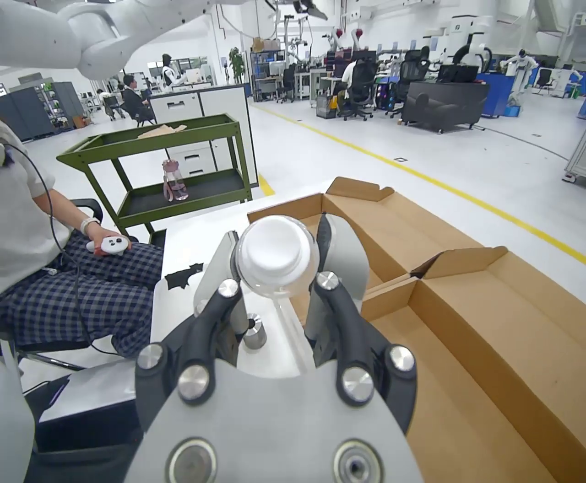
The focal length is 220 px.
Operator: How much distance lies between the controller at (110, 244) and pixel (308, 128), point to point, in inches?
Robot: roughly 153.7 inches
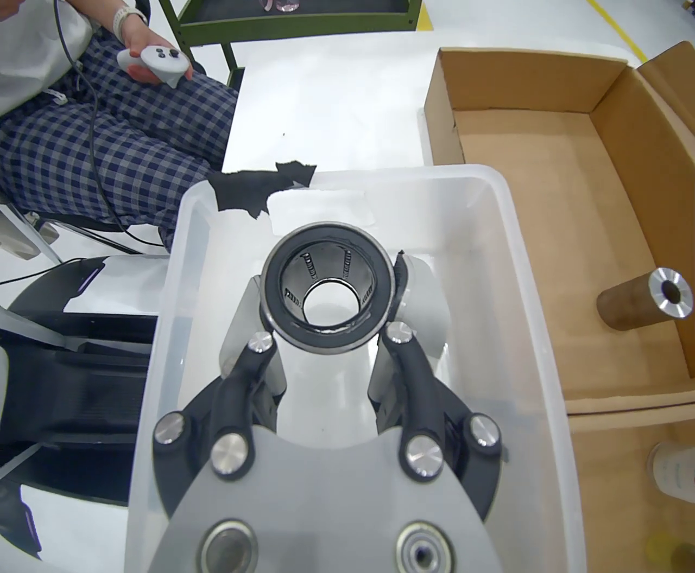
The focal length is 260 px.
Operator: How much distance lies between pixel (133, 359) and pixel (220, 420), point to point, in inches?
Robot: roughly 24.4 inches
